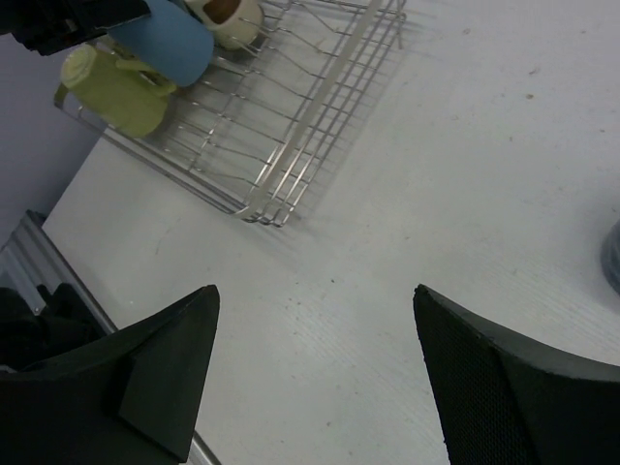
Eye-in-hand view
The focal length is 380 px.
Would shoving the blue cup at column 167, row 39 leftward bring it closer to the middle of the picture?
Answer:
No
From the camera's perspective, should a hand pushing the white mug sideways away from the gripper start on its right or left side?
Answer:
Right
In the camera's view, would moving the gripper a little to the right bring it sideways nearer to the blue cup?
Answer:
No
